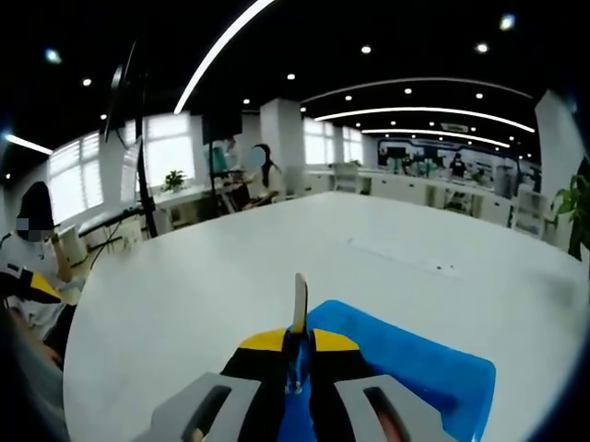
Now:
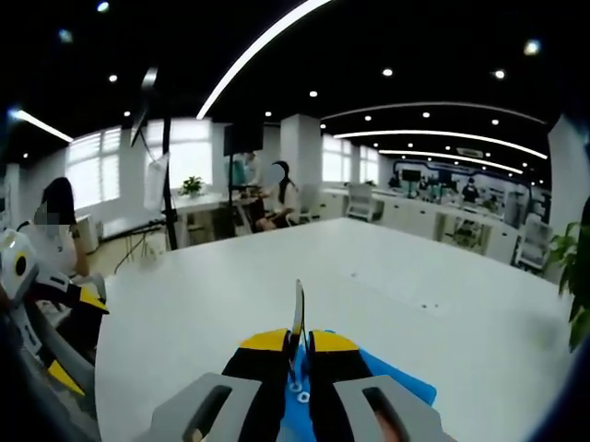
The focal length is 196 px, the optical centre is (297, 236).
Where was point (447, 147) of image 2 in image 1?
[431, 123]
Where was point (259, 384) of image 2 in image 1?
on the gripper
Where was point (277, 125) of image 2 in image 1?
[256, 112]
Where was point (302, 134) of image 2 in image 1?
[282, 119]
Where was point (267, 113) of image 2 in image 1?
[245, 101]
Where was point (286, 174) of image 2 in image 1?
[267, 156]
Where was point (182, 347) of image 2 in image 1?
[154, 343]
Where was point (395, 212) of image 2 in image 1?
[383, 187]
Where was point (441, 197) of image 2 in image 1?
[428, 173]
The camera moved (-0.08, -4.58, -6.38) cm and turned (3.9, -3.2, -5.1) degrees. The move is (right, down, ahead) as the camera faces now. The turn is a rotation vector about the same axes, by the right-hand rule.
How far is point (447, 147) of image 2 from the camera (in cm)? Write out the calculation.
Same point in image 1: (431, 123)
Lens distortion: too large to triangulate
Estimated depth ≈ 391.1 cm
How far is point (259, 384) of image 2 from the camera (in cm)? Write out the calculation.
Same point in image 1: it moves with the camera, so can't triangulate
Estimated depth ≈ 5.0 cm
